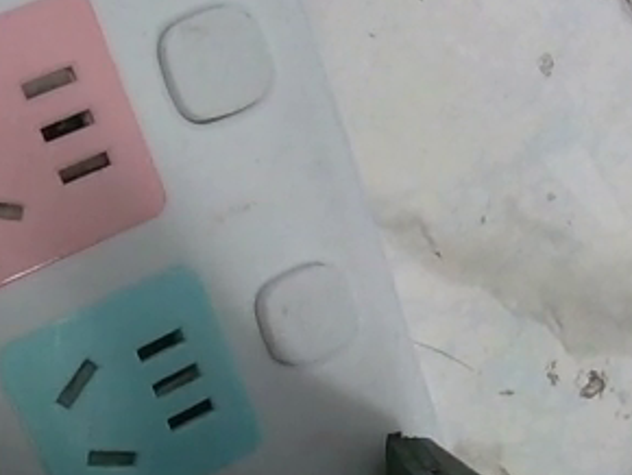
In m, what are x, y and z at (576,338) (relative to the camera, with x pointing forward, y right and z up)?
(0.205, 0.060, -0.024)

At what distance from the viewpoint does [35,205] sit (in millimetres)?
118

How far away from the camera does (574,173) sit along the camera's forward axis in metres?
0.200

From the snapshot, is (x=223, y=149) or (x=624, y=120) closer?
(x=223, y=149)

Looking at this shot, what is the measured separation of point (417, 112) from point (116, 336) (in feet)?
0.280

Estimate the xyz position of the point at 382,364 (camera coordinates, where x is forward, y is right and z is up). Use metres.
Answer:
(0.145, 0.011, -0.022)

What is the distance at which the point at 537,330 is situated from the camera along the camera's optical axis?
20.0 centimetres

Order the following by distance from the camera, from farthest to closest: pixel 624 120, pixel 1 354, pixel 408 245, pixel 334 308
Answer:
pixel 624 120 → pixel 408 245 → pixel 334 308 → pixel 1 354

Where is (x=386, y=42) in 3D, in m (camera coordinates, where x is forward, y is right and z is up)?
(0.176, 0.013, 0.038)

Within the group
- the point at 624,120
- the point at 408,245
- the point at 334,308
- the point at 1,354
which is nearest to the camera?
the point at 1,354

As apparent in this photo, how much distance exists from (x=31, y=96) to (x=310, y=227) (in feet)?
0.153

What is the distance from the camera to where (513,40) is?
0.189 metres

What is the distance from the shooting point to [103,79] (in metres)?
0.120

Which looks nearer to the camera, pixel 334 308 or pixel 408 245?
pixel 334 308

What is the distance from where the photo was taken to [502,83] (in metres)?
0.189

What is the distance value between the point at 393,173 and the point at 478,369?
49mm

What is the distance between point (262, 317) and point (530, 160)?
86mm

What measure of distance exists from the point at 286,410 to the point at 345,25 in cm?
7.8

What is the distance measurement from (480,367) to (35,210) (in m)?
0.113

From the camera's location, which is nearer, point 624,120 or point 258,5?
point 258,5

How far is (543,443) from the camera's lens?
204mm

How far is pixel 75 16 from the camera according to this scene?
118 millimetres

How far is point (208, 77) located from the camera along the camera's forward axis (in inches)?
5.01
